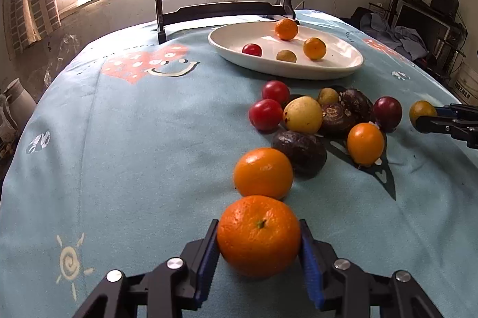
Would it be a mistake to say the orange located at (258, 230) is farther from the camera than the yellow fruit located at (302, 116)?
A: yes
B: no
A

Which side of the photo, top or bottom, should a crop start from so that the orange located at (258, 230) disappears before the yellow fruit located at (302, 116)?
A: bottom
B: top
A

